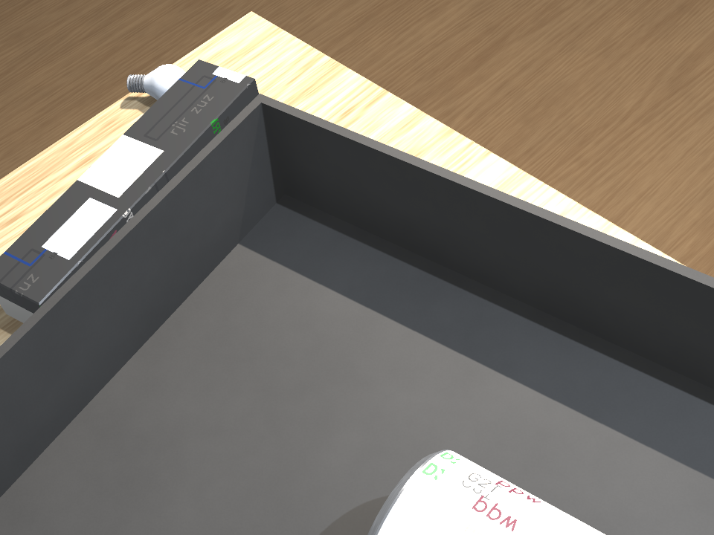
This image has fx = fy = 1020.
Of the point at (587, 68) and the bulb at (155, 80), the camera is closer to the bulb at (155, 80).
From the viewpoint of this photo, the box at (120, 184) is 0.57 metres away.
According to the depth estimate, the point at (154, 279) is 0.53 metres from the camera.
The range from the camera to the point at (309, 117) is 0.53 metres.
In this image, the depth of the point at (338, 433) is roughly 0.49 metres.
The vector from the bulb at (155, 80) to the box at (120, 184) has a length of 0.11 metres.
